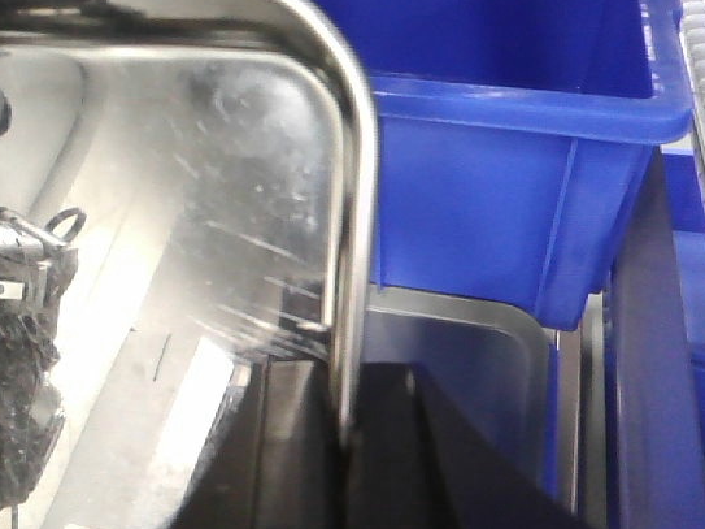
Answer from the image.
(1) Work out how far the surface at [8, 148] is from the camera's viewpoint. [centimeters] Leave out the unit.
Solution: 15.6
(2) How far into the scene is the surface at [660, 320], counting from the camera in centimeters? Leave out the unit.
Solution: 33.6
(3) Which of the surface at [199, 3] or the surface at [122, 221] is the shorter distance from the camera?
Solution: surface at [199, 3]
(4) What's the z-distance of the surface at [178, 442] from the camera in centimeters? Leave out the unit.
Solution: 23.8
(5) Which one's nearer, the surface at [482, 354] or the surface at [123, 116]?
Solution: surface at [123, 116]
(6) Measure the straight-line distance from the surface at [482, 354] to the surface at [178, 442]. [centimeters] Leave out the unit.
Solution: 21.6
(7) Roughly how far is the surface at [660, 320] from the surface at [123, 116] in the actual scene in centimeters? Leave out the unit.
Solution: 28.8
